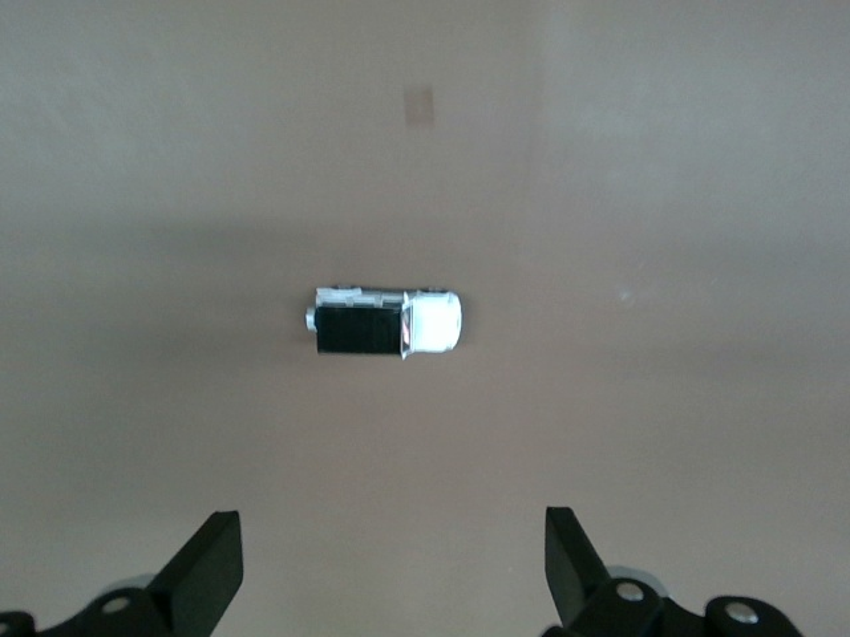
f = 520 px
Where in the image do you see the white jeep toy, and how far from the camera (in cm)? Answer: 387,324, 42.5 cm
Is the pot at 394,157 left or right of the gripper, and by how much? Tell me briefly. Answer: I can't answer that: there isn't a pot in the photo.
